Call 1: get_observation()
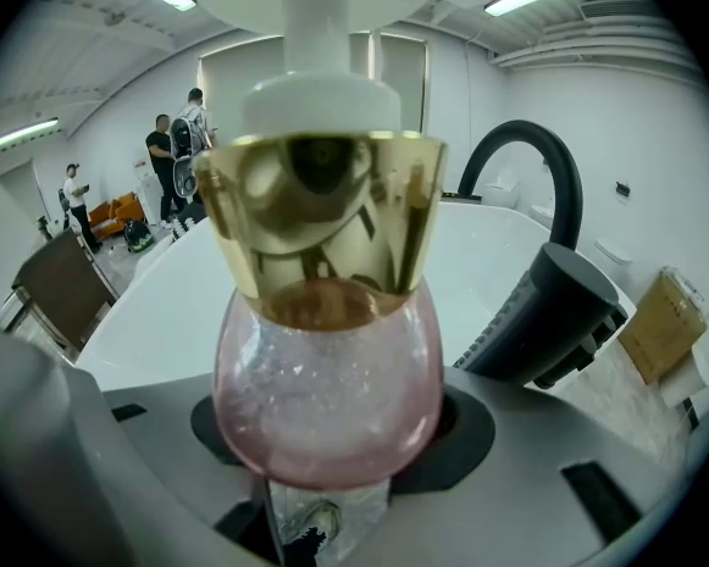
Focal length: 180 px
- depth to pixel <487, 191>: 219.6 centimetres
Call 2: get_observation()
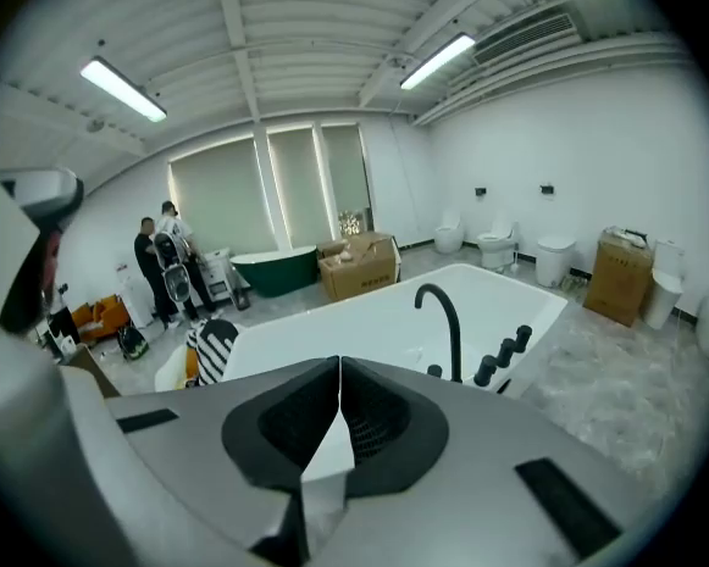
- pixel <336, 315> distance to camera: 98.4 centimetres
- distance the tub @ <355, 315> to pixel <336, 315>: 10.8 centimetres
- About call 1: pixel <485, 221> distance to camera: 75.8 centimetres
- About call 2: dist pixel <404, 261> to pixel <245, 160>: 316.8 centimetres
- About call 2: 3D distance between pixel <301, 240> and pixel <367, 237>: 148.1 centimetres
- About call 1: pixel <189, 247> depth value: 46.5 centimetres
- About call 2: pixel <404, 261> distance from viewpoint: 306.2 centimetres
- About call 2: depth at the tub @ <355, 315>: 100.9 centimetres
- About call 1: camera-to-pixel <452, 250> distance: 77.7 centimetres
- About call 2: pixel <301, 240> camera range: 315.4 centimetres
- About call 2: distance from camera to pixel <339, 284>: 191.3 centimetres
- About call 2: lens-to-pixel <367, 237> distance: 219.3 centimetres
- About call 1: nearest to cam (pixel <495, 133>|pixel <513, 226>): Pixel <495, 133>
